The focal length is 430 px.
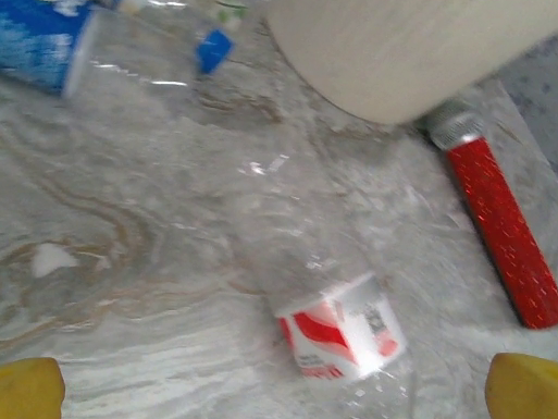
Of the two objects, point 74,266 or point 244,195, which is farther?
point 244,195

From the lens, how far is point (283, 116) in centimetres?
35.5

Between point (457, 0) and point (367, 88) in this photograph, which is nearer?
point (457, 0)

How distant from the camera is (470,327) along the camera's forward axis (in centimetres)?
37.1

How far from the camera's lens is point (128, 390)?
223mm

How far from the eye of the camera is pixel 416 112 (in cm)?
40.9

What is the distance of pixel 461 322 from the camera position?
36.8cm

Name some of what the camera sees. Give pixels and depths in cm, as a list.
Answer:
- red-label bottle (343,329): 23.2 cm

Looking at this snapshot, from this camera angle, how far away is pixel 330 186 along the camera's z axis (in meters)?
0.350

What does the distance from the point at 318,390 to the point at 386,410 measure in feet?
0.130

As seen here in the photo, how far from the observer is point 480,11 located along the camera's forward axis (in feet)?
0.951

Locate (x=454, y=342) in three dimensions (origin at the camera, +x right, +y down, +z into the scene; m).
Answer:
(0.146, 0.111, 0.355)

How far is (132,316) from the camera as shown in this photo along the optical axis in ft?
0.781

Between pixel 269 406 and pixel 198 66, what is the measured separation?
247 mm

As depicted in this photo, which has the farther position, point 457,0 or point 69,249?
point 457,0

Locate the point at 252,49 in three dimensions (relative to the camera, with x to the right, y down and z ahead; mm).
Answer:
(-22, -136, 366)

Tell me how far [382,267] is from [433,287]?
0.187 feet

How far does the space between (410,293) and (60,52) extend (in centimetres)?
30.0
